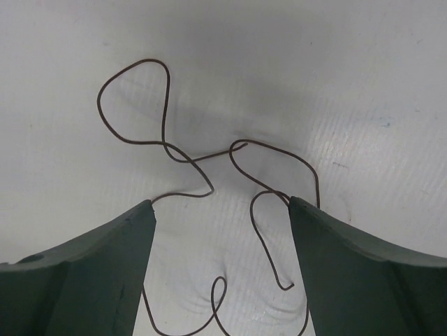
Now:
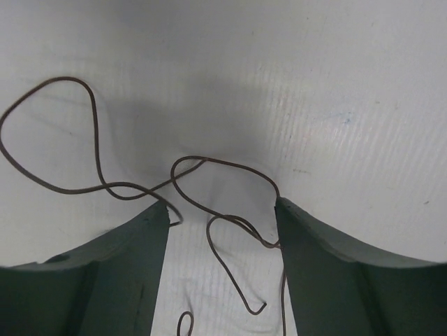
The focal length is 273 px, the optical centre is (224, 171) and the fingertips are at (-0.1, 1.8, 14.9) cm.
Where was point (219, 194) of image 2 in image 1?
[266, 174]
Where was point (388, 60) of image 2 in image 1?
[431, 74]
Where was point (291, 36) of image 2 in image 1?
[343, 49]
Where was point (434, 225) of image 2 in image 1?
out of view
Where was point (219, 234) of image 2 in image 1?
[261, 211]
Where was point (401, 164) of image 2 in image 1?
[437, 170]
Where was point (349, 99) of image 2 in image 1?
[390, 106]
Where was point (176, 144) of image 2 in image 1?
[235, 128]
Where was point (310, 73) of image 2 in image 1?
[356, 80]
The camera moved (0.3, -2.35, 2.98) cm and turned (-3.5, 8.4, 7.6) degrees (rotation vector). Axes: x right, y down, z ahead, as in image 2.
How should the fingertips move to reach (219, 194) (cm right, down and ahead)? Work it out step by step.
In image 1: (266, 174)
Lens distortion: small
Corrected for the turn = (266, 174) rotated by (3.5, -8.4, -7.6) degrees = (225, 155)
Parallax in y = 155 − 194 = -39 px
Pixels from centre = 155 − 171 = -16 px
Depth = (focal length × move down − pixels from centre × move ahead) ÷ parallax = (273 × (-2.35) − (-16) × 2.98) ÷ (-39) = (-641.55 − (-47.68)) ÷ (-39) = -593.87 ÷ (-39) = 15.2 cm
Right of the camera = (x − centre x) × depth ÷ focal length = (219 − 224) × 15.2 ÷ 273 = -0.3 cm
Down from the camera = (y − centre y) × depth ÷ focal length = (194 − 171) × 15.2 ÷ 273 = 1.3 cm
From the fingertips = (right, down, depth) − fingertips = (-0.3, 1.3, 15.2) − (-0.1, 1.8, 14.9) = (-0.2, -0.5, 0.3) cm
Between the fingers? maybe
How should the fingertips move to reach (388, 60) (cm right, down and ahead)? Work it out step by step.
In image 1: (431, 74)
Lens distortion: small
Corrected for the turn = (431, 74) rotated by (3.5, -8.4, -7.6) degrees = (364, 42)
Parallax in x = 364 − 388 = -24 px
Pixels from centre = 364 − 224 = 140 px
Depth = (focal length × move right − pixels from centre × move ahead) ÷ parallax = (273 × 0.3 − 140 × 2.98) ÷ (-24) = (81.9 − 417.2) ÷ (-24) = -335.3 ÷ (-24) = 14.0 cm
Right of the camera = (x − centre x) × depth ÷ focal length = (388 − 224) × 14.0 ÷ 273 = 8.4 cm
Down from the camera = (y − centre y) × depth ÷ focal length = (60 − 171) × 14.0 ÷ 273 = -5.7 cm
From the fingertips = (right, down, depth) − fingertips = (8.4, -5.7, 14.0) − (-0.1, 1.8, 14.9) = (8.5, -7.5, -0.9) cm
Between the fingers? no
